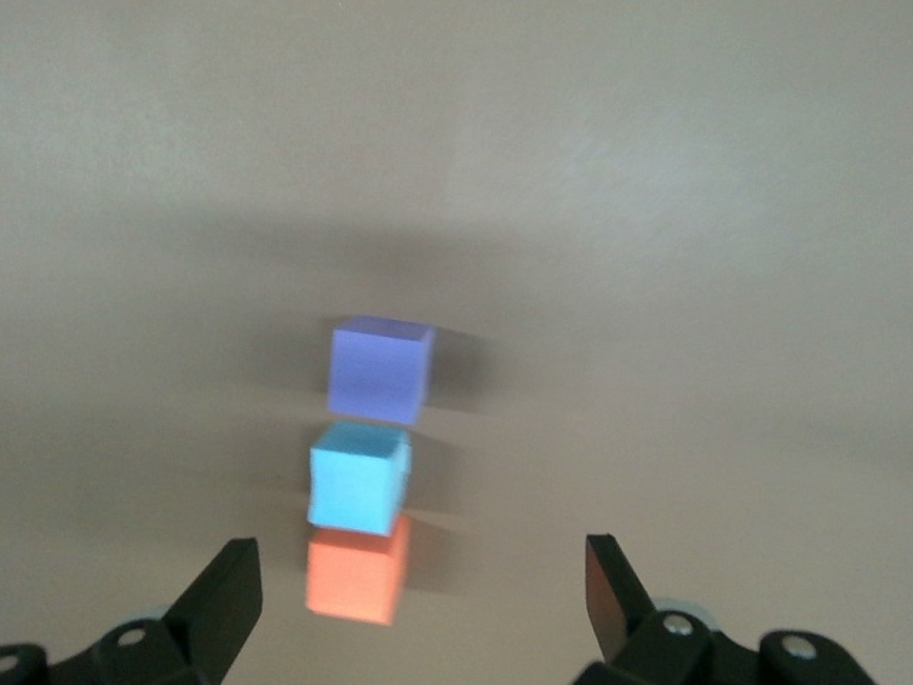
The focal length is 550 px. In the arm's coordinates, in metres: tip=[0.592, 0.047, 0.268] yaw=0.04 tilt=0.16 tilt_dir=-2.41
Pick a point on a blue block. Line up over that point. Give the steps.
Blue block: at (360, 460)
Spot straight below the gripper: (484, 349)
Gap right in the picture ≈ -0.085 m
Gap up in the picture ≈ -0.069 m
Picture right, in the arm's axes = (cos(yaw), sin(yaw)) = (cos(0.04), sin(0.04)) = (0.999, 0.040)
Picture up, in the arm's axes = (-sin(yaw), cos(yaw)) = (-0.040, 0.999)
Move = gap right × picture right + gap up × picture up = -0.085 × (0.999, 0.040) + (-0.069) × (-0.040, 0.999) = (-0.082, -0.072) m
New position = tip + move = (0.592, 0.047) + (-0.082, -0.072) = (0.510, -0.025) m
Length of the move = √((-0.082)² + (-0.072)²) = 0.109 m
Lined up before the move (within 0.02 m)? 0.109 ≥ 0.02, so no
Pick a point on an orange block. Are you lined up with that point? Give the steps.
Orange block: at (357, 570)
Spot straight below the gripper: (484, 349)
Gap right in the picture ≈ -0.092 m
Gap up in the picture ≈ -0.157 m
Picture right, in the arm's axes = (cos(yaw), sin(yaw)) = (cos(0.04), sin(0.04)) = (0.999, 0.040)
Picture up, in the arm's axes = (-sin(yaw), cos(yaw)) = (-0.040, 0.999)
Move = gap right × picture right + gap up × picture up = -0.092 × (0.999, 0.040) + (-0.157) × (-0.040, 0.999) = (-0.086, -0.161) m
New position = tip + move = (0.592, 0.047) + (-0.086, -0.161) = (0.506, -0.114) m
Length of the move = √((-0.086)² + (-0.161)²) = 0.183 m
Lined up (within 0.02 m)? 0.183 ≥ 0.02, so no
